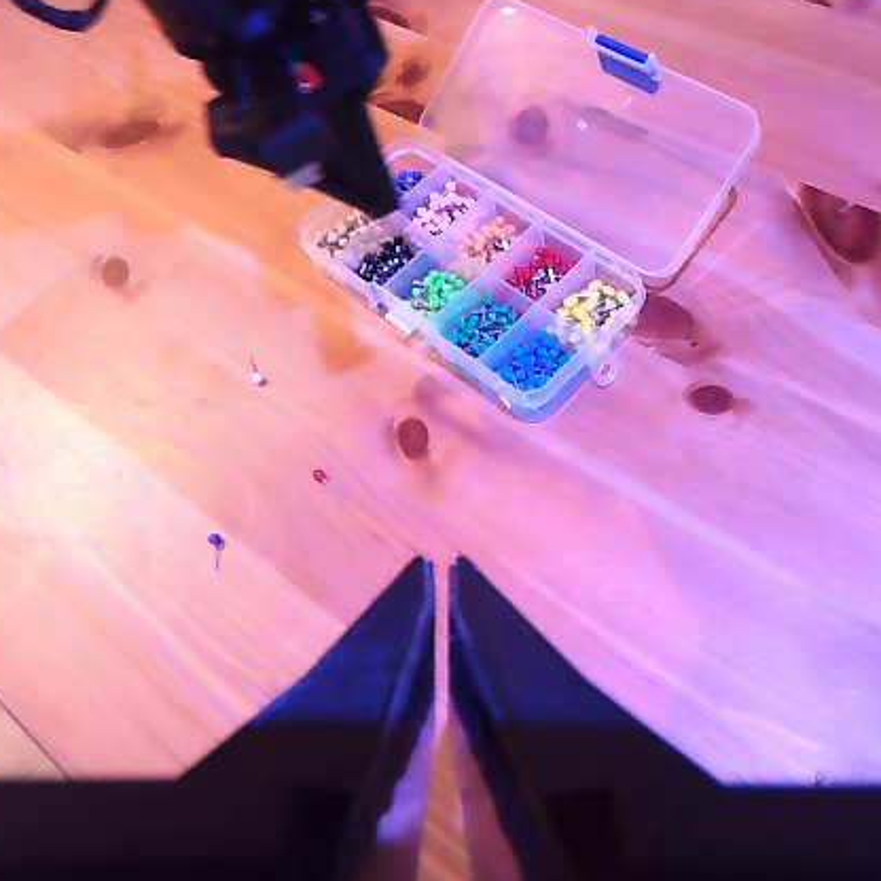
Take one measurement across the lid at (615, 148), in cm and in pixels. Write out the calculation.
Real size ≈ 12.3 cm
Edge pixels: (454, 61), (722, 206)
Apparent size = sqrt((722 - 454)^2 + (206 - 61)^2) = 305 px
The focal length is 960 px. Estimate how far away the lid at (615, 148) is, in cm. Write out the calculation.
Distance from the camera = focal length * real size / apparent size = 960 * 12.3 / 305 = 38.7 cm
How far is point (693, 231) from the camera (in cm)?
35.8
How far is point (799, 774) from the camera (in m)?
0.258
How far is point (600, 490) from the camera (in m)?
0.312
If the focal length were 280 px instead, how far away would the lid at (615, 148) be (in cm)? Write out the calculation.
Distance from the camera = focal length * real size / apparent size = 280 * 12.3 / 305 = 11.3 cm
